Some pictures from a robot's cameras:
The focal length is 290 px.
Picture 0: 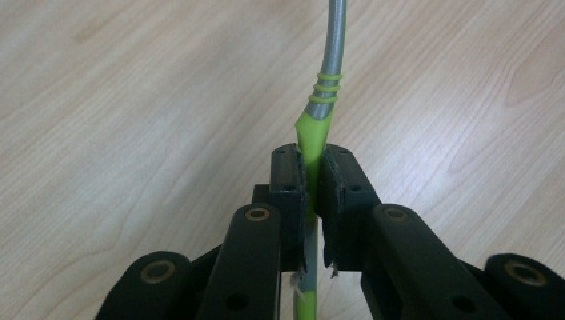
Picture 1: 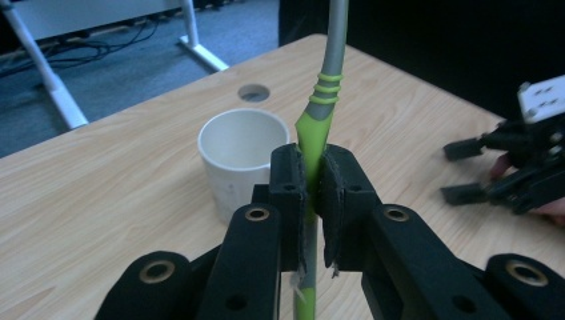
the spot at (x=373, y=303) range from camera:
7.2cm
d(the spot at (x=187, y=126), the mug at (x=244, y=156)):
13.9cm
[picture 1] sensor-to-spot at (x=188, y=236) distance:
28.3cm
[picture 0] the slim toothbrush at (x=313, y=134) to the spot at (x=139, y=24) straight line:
15.2cm
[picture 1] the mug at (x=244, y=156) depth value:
29.4cm
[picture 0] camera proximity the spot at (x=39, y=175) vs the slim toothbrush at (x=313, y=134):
the slim toothbrush at (x=313, y=134)
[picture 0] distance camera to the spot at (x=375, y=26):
18.7cm
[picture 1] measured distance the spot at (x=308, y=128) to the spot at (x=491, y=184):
27.0cm
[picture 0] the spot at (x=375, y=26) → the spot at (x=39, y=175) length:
22.6cm
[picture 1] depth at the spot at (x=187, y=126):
39.1cm
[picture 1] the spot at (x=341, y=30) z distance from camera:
9.0cm
